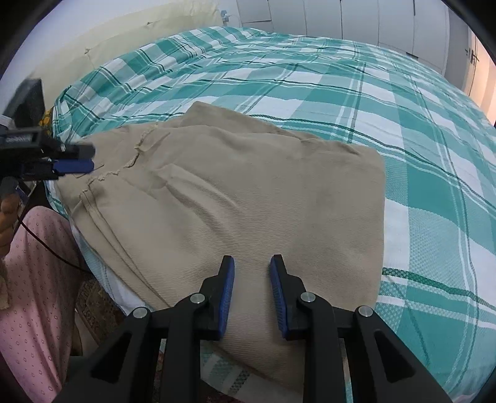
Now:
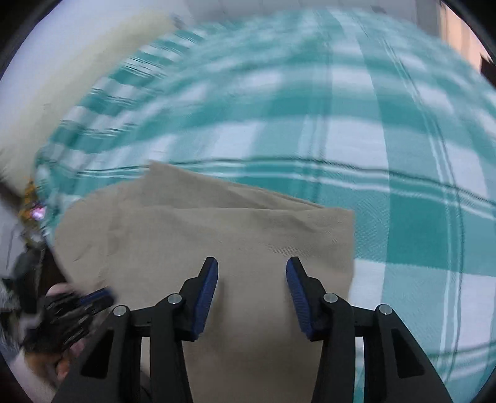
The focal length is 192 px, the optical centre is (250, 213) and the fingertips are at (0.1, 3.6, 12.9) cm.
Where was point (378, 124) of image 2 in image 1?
[397, 123]
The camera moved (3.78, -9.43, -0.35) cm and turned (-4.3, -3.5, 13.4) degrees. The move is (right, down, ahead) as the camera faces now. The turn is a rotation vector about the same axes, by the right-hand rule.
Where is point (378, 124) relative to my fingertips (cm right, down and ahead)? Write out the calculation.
Match in image 1: (397, 123)
Lens distortion: too large to triangulate
Estimated depth ≈ 18.7 cm
Right of the camera ≈ 16.6 cm
Down from the camera ≈ -11.5 cm
From the fingertips = (right, down, depth) − fingertips = (16.6, -11.5, 18.7) − (0.1, 3.6, 12.9) = (16.5, -15.1, 5.8) cm
Between the fingers? no
